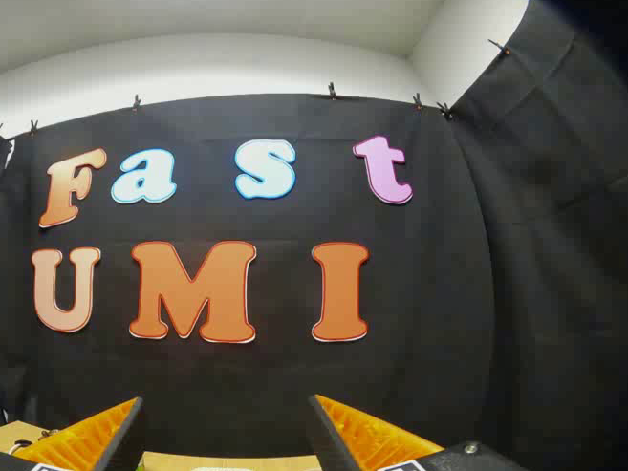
Not the pixel distance, the real one: how far is the spot at 496,225 from the spot at 290,64, in cm? Reply in plain English.
Straight-line distance, the spot at 496,225 to the spot at 290,64: 145.6 cm.

Less than 300 cm between the lens and the spot at 290,64? Answer yes or no.
Yes.

What's the distance from my viewpoint to the spot at 275,113, in cm? Reply in plain English.
In this image, the depth of the spot at 275,113 is roughly 117.6 cm.

Of the spot at 165,330 and the spot at 221,171, which sits deeper in the scene? Reply in plain English.
Between the spot at 165,330 and the spot at 221,171, the one lying at greater depth is the spot at 221,171.

How far off is the spot at 233,232 from the spot at 165,330, in cm? Reply in plain English.
The spot at 165,330 and the spot at 233,232 are 39.1 cm apart.

So how far away from us is the spot at 295,271 in this picture, in cm? Reply in plain English.
The camera is separated from the spot at 295,271 by 89.2 cm.

What's the depth to the spot at 496,225, in cm? Reply in plain English.
The distance from the camera to the spot at 496,225 comes out to 93.6 cm.

How far does the spot at 295,271 sit from the spot at 275,113, in cm? Reply in plain English.
The vector from the spot at 275,113 to the spot at 295,271 has a length of 74.6 cm.

